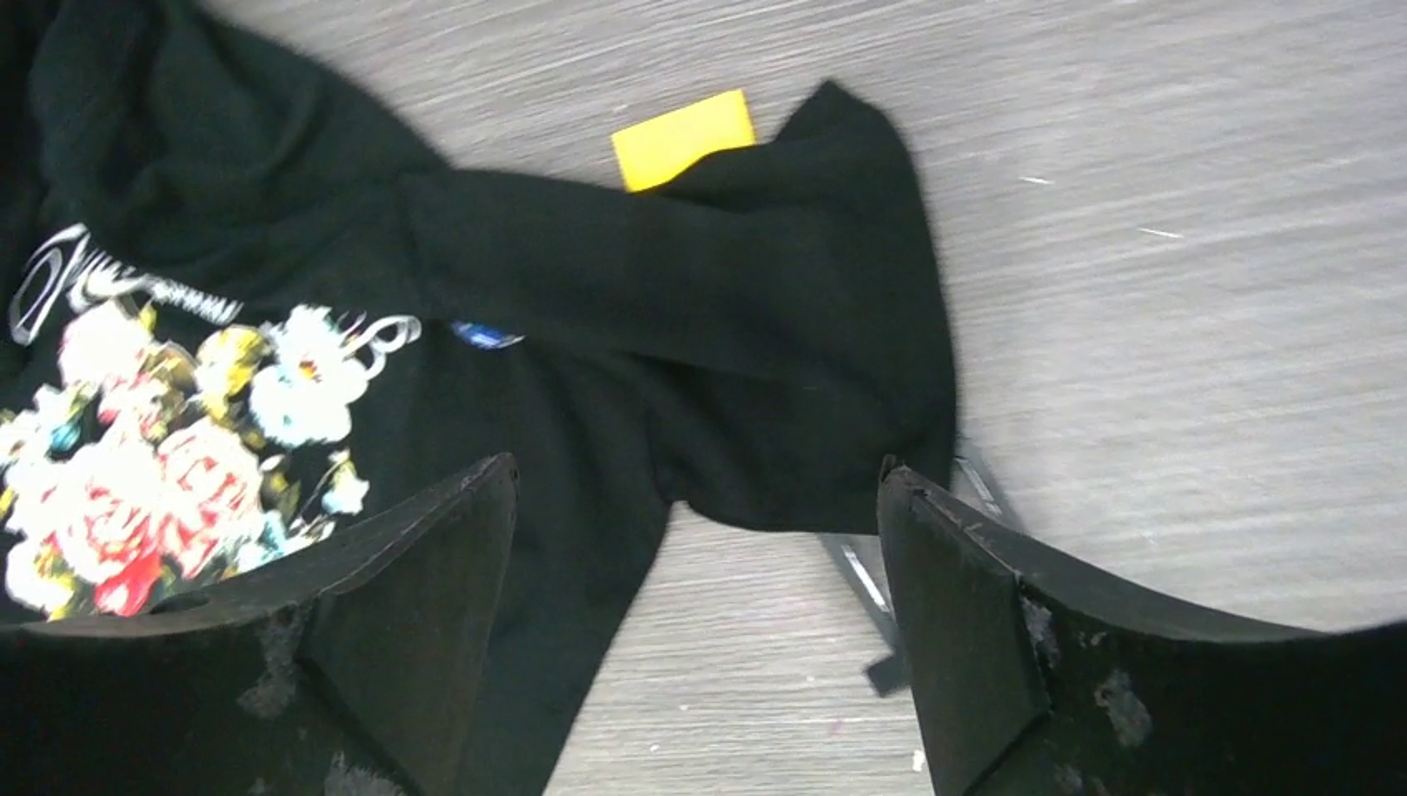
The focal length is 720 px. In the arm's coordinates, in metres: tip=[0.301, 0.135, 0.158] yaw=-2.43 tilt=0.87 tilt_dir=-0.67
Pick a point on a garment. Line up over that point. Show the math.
Garment: at (261, 256)
Where the gripper would land: (777, 431)
Offset right in the picture: about -0.223 m
Offset up in the picture: about 0.074 m
Picture right, in the arm's axes = (cos(yaw), sin(yaw)) = (cos(-2.43), sin(-2.43)) = (-0.757, -0.653)
Picture up, in the arm's axes = (-sin(yaw), cos(yaw)) = (0.653, -0.757)
Move = offset right * picture right + offset up * picture up = -0.223 * (-0.757, -0.653) + 0.074 * (0.653, -0.757) = (0.217, 0.090) m
Goal = tip + move = (0.301, 0.135) + (0.217, 0.090) = (0.518, 0.225) m
Length of the move = sqrt(0.217^2 + 0.090^2) = 0.235 m
Lined up before the move (within 0.02 m)? 0.235 >= 0.02, so no
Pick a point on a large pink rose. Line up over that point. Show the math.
Large pink rose: at (208, 460)
Where the gripper would land: (777, 431)
Offset right in the picture: about -0.272 m
Offset up in the picture: about -0.019 m
Picture right, in the arm's axes = (cos(yaw), sin(yaw)) = (cos(-2.43), sin(-2.43)) = (-0.757, -0.653)
Picture up, in the arm's axes = (-sin(yaw), cos(yaw)) = (0.653, -0.757)
Move = offset right * picture right + offset up * picture up = -0.272 * (-0.757, -0.653) + (-0.019) * (0.653, -0.757) = (0.193, 0.192) m
Goal = tip + move = (0.301, 0.135) + (0.193, 0.192) = (0.494, 0.327) m
Length of the move = sqrt(0.193^2 + 0.192^2) = 0.272 m
Lined up before the move (within 0.02 m)? 0.272 >= 0.02, so no
